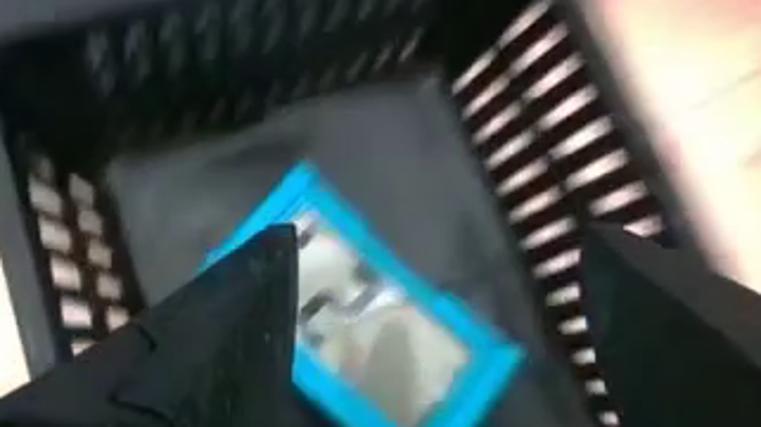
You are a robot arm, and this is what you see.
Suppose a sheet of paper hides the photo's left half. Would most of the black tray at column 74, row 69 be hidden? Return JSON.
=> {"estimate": "yes"}
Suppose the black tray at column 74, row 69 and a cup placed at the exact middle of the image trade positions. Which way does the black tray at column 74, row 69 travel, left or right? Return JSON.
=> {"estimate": "right"}
